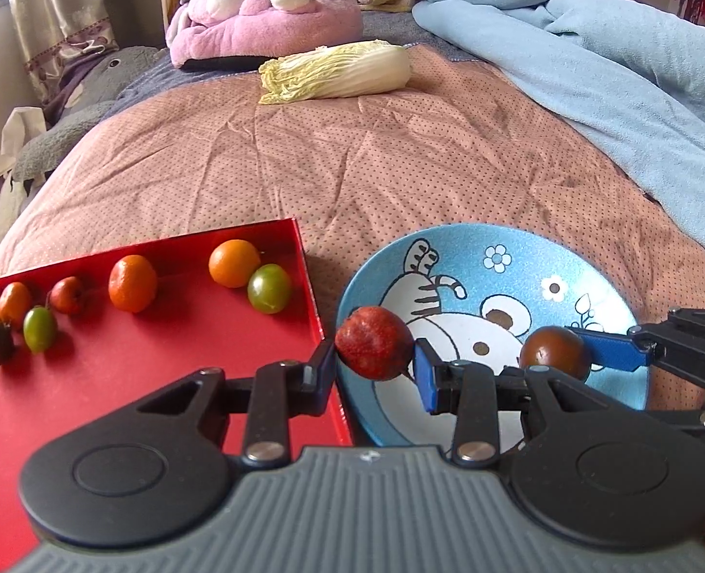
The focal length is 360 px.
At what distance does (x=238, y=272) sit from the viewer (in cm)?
23.5

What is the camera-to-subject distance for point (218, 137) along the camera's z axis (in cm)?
37.6

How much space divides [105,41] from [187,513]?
5.222 feet

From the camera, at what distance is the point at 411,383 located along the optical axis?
208 mm

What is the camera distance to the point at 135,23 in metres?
1.264

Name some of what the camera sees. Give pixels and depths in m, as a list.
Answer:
- tomato (554, 352): 0.151 m
- light blue blanket (608, 68): 0.329 m
- red wrinkled fruit (374, 342): 0.146 m
- pink dotted quilt (366, 166): 0.343 m
- blue cartoon plate (520, 252): 0.261 m
- napa cabbage (337, 72): 0.412 m

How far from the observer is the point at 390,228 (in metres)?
0.292

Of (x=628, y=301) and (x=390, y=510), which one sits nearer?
(x=390, y=510)

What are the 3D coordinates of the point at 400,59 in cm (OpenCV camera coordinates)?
(6.1, -30.2, 41.1)

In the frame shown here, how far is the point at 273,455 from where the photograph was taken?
2.35 inches

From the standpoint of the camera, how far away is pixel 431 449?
60 mm

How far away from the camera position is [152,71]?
0.593 metres

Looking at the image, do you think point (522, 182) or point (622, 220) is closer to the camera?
point (622, 220)

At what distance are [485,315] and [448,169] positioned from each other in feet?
0.529

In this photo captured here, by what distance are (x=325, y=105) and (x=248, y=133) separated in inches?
4.02

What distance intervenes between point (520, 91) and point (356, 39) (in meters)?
0.304

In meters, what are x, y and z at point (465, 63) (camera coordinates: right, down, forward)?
(0.204, -0.408, 0.548)
